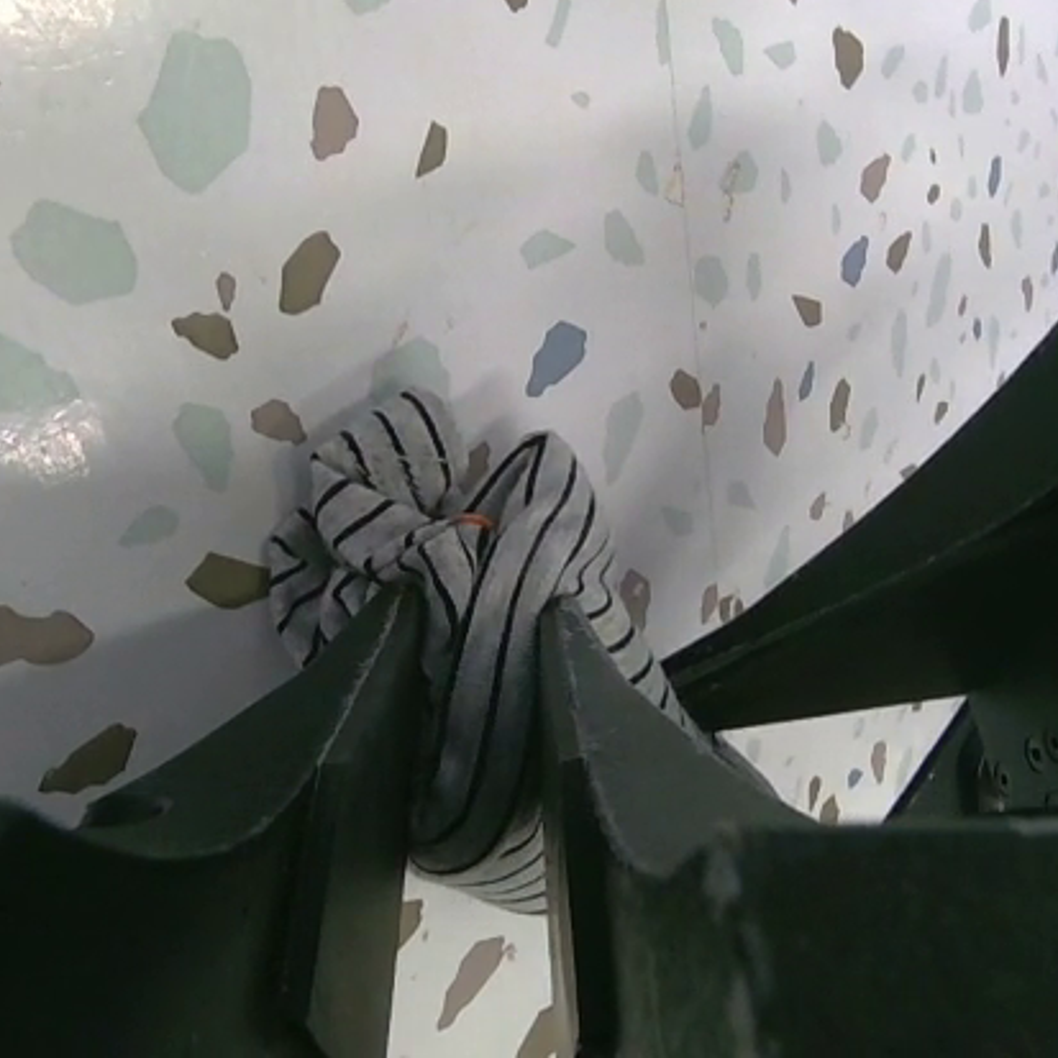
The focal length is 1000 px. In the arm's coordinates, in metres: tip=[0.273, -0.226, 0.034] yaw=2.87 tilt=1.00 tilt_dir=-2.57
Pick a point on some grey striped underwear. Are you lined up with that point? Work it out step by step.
Grey striped underwear: at (513, 544)
Going straight down, the gripper lands at: (479, 616)
Offset right in the picture ≈ 0.003 m
Offset up in the picture ≈ 0.011 m
Picture right, in the arm's axes = (cos(yaw), sin(yaw)) = (cos(2.87), sin(2.87)) = (-0.963, 0.268)
Picture up, in the arm's axes = (-sin(yaw), cos(yaw)) = (-0.268, -0.963)
Move = offset right × picture right + offset up × picture up = 0.003 × (-0.963, 0.268) + 0.011 × (-0.268, -0.963) = (-0.006, -0.010) m
Target = tip + move = (0.273, -0.226) + (-0.006, -0.010) = (0.267, -0.236) m
Distance to move = √((-0.006)² + (-0.010)²) = 0.012 m
Lined up (within 0.02 m)? 0.012 < 0.02, so yes
